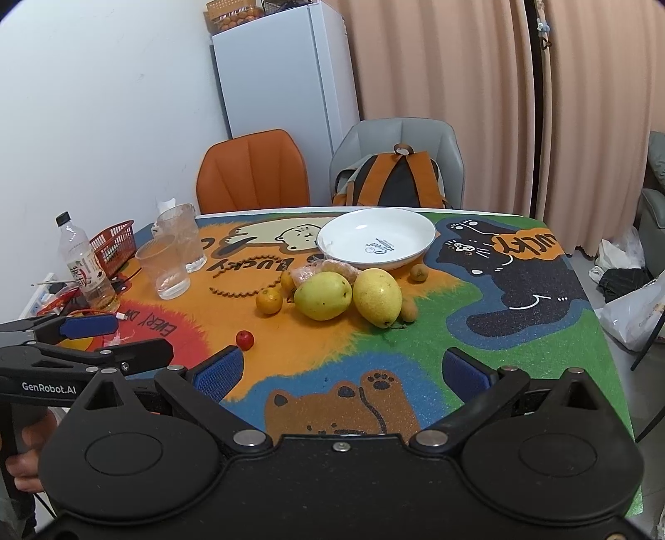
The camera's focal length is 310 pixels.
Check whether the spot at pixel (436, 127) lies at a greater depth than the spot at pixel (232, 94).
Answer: No.
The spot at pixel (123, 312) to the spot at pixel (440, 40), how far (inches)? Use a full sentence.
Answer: The spot at pixel (440, 40) lies at a distance from the spot at pixel (123, 312) of about 67.3 inches.
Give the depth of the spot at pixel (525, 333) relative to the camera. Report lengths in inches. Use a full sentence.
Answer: The spot at pixel (525, 333) sits 13.5 inches from the camera.
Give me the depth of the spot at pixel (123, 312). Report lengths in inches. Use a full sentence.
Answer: The camera sees the spot at pixel (123, 312) at a depth of 19.5 inches.
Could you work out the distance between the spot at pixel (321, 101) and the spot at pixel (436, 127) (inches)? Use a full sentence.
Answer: The distance separating the spot at pixel (321, 101) and the spot at pixel (436, 127) is roughly 20.1 inches.
